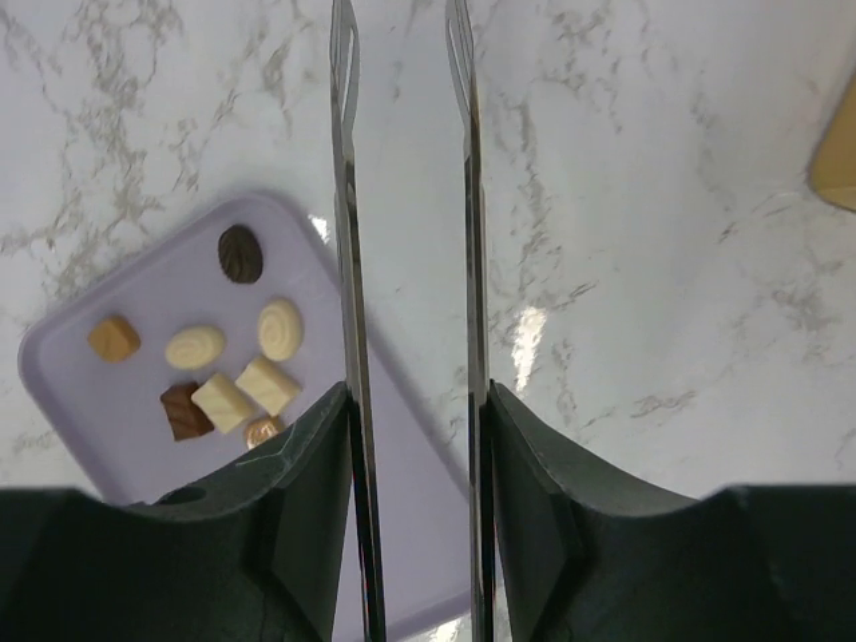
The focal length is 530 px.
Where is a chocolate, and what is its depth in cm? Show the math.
Location: (238, 250)
Opposite edges: (240, 225), (240, 282)
Size in pixels = 282 − 225 = 57 px
Physical size ≈ 3.4 cm
Depth = focal length × physical size ÷ size in pixels = 530 × 3.4 ÷ 57 = 31.6 cm
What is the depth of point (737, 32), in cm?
27.7
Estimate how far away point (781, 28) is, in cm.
27.4
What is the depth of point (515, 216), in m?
0.306
